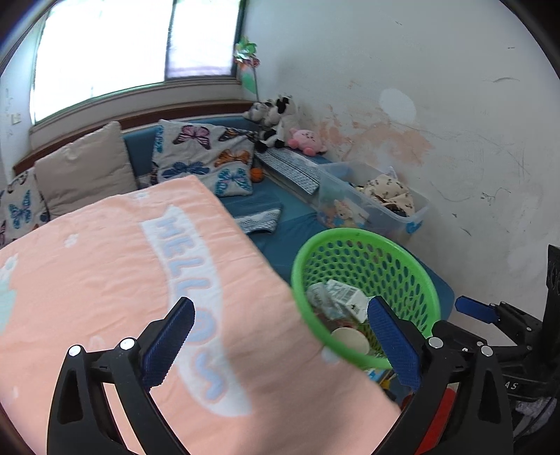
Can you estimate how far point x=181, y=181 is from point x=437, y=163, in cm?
Approx. 91 centimeters.
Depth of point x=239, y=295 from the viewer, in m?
Approx. 0.27 meters.
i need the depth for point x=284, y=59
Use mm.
Approx. 1107 millimeters.
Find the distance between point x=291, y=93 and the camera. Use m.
Approx. 1.19 meters.
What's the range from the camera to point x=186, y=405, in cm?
Approx. 15 centimeters.
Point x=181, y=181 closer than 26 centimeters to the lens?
No.
